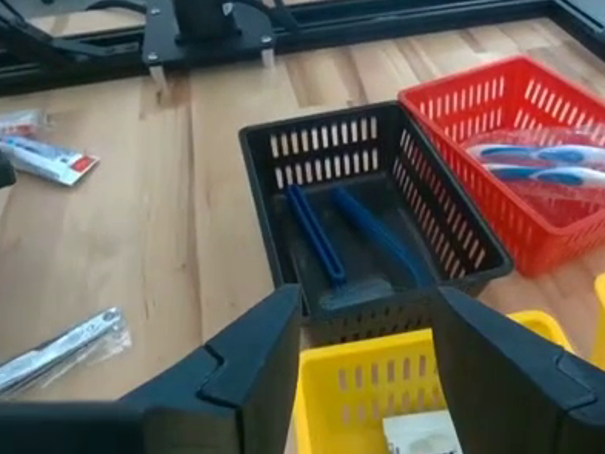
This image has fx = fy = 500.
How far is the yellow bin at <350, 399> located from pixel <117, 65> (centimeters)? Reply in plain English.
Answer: Taking depth into account, the yellow bin at <350, 399> and pixel <117, 65> are 40.0 centimeters apart.
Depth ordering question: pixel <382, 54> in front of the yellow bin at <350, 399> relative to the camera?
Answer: no
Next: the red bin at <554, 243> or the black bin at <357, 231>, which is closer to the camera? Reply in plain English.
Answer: Between the red bin at <554, 243> and the black bin at <357, 231>, the one more in the foreground is the red bin.
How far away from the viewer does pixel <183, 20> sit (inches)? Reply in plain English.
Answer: From the viewpoint of this photo, pixel <183, 20> is 18.8 inches away.
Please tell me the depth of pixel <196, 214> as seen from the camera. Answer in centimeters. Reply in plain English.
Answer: The distance from the camera to pixel <196, 214> is 34.9 centimeters.
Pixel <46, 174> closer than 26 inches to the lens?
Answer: yes
